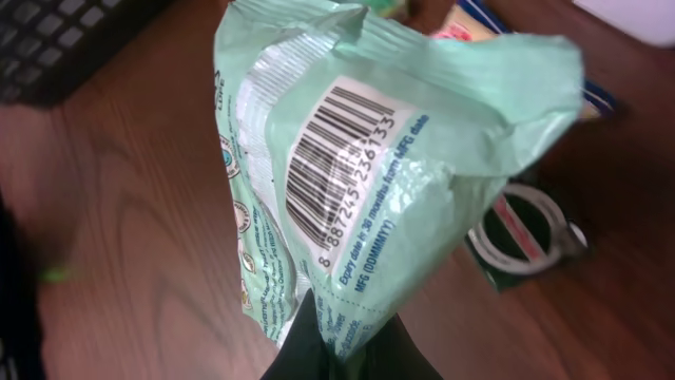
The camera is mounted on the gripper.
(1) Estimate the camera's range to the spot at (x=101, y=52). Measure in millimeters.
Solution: It's roughly 428 millimeters from the lens.
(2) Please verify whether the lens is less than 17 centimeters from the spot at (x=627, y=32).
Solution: no
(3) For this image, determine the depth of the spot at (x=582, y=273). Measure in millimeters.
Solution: Looks like 214 millimeters.
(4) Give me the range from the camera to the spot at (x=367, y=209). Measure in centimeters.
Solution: I'd say 6.2 centimeters.
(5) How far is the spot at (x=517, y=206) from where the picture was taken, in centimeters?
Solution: Depth: 21.5 centimeters.
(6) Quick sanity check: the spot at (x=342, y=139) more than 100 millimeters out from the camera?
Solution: no
